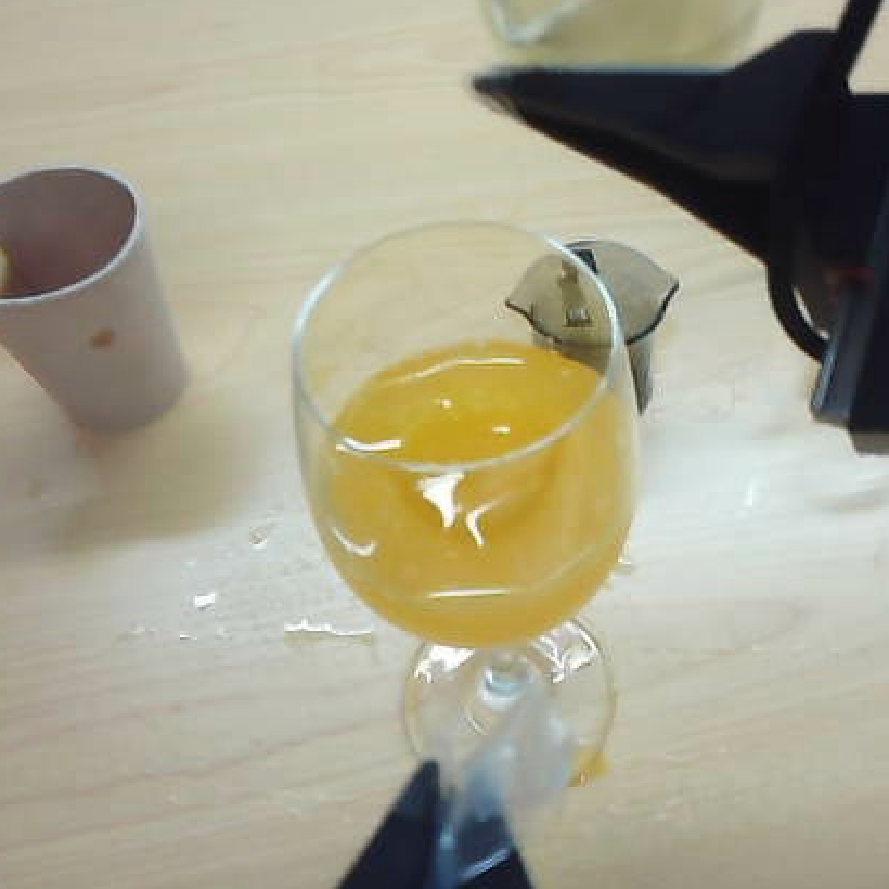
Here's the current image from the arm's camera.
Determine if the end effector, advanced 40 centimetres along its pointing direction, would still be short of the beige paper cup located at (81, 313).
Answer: no
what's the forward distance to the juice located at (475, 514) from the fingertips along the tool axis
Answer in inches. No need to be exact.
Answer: roughly 4 inches
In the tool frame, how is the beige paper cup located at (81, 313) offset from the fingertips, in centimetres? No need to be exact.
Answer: left by 16 centimetres, then down by 6 centimetres, then forward by 27 centimetres
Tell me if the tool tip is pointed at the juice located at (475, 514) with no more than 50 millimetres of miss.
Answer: yes
